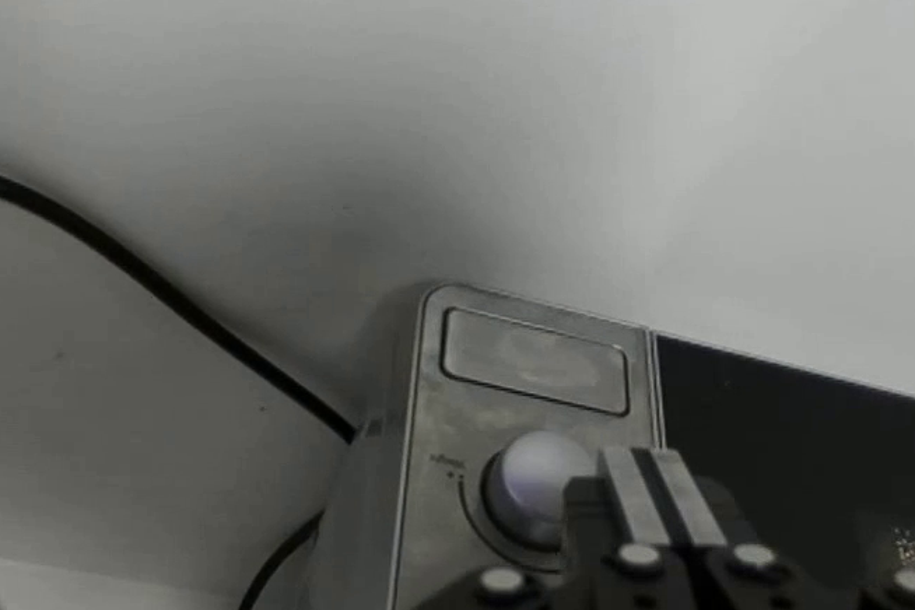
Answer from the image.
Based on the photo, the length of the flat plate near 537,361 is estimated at 6 centimetres.
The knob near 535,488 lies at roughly 25 centimetres from the camera.
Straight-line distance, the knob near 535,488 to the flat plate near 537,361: 5 centimetres.
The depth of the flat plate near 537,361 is 29 centimetres.
